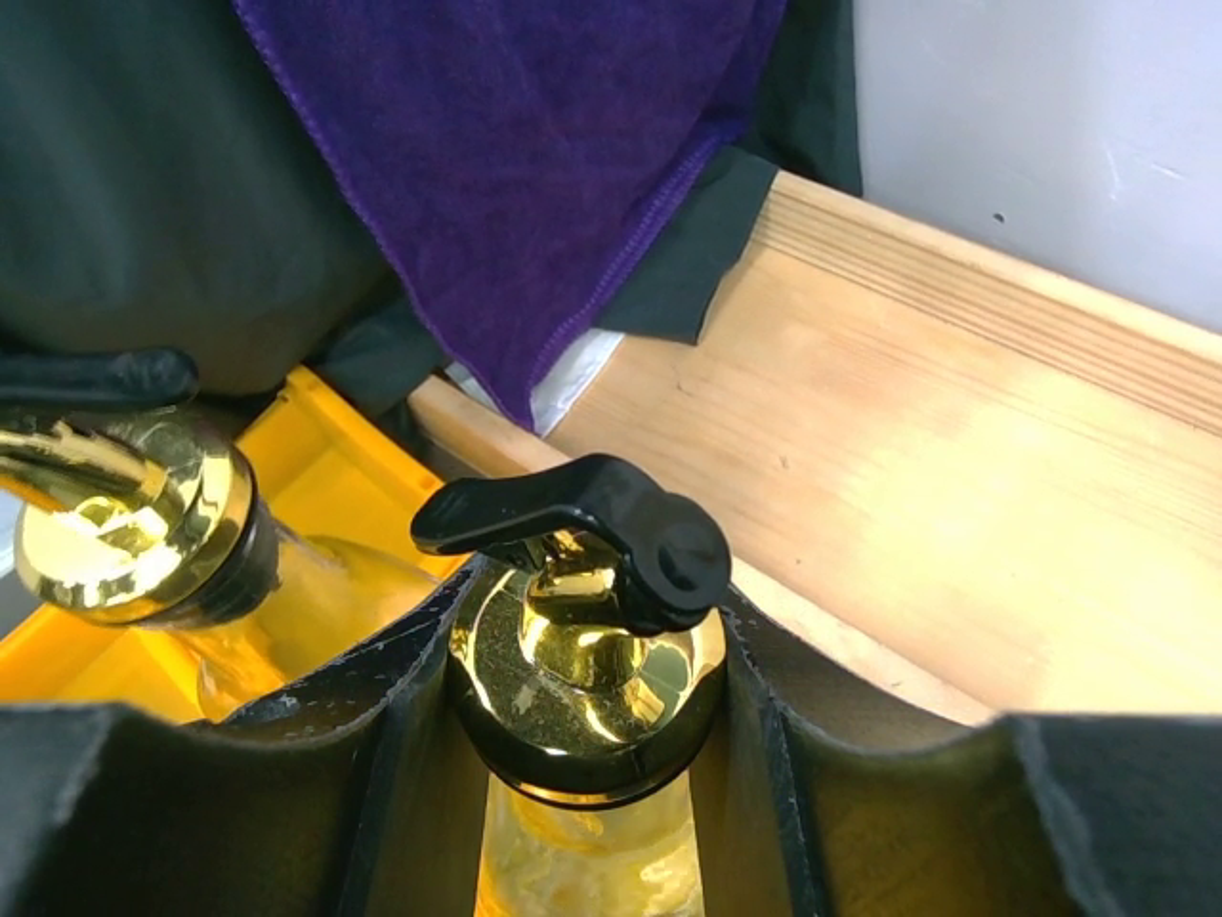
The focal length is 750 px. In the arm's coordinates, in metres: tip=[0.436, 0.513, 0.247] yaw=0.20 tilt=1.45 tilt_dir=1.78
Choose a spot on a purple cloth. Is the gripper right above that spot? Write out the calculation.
Purple cloth: at (516, 144)
Where the gripper would land: (648, 777)
Offset right in the picture ≈ -0.037 m
Offset up in the picture ≈ 0.206 m
Picture right, in the arm's axes = (cos(yaw), sin(yaw)) = (cos(0.20), sin(0.20)) = (0.980, 0.199)
Picture up, in the arm's axes = (-sin(yaw), cos(yaw)) = (-0.199, 0.980)
Move = offset right × picture right + offset up × picture up = -0.037 × (0.980, 0.199) + 0.206 × (-0.199, 0.980) = (-0.077, 0.195) m
Goal = tip + move = (0.436, 0.513) + (-0.077, 0.195) = (0.359, 0.708) m
Distance to move = √((-0.077)² + 0.195²) = 0.210 m
Lined up (within 0.02 m)? 0.210 ≥ 0.02, so no
